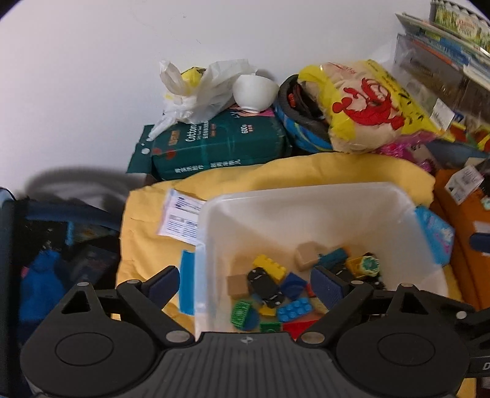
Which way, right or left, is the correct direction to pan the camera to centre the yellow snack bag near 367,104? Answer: Right.
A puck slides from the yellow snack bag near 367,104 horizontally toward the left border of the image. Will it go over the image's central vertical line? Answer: Yes.
